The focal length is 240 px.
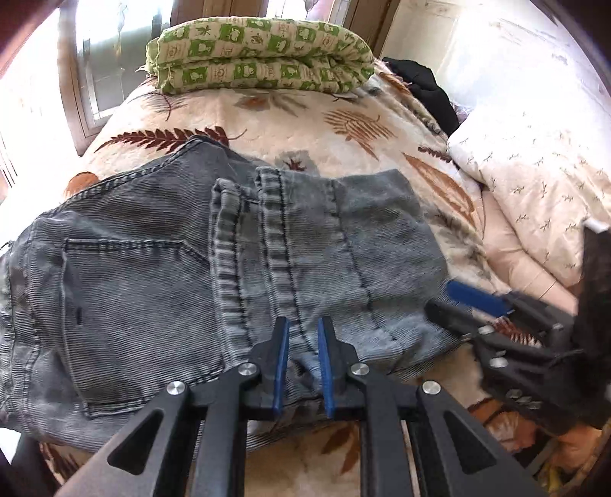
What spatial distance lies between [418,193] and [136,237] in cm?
32.1

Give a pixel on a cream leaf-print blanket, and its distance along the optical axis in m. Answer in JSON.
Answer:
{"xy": [306, 126], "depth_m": 0.307}

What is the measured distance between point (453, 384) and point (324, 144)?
318mm

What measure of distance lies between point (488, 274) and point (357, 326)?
25.2 centimetres

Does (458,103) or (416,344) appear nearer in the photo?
(416,344)

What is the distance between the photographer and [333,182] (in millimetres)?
193

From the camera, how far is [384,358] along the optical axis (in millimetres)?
130

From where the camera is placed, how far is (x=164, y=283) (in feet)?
0.430

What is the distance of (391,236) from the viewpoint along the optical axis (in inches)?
7.30

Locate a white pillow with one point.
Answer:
(535,172)

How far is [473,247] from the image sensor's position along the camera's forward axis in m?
0.250

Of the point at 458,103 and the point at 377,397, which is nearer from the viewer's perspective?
the point at 377,397

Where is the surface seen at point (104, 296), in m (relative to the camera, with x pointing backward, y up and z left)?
(-0.105, -0.020, 0.121)

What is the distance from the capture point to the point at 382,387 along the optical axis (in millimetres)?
67

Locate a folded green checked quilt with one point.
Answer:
[260, 54]

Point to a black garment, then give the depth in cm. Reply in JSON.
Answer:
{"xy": [424, 84], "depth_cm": 41.8}

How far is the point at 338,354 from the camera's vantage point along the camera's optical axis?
90mm

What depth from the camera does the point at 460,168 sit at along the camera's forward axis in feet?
1.231

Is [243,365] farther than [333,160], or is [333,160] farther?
[333,160]

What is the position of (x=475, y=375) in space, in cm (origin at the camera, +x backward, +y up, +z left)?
(-16.3, -11.0, -16.9)

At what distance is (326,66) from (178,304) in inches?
20.71
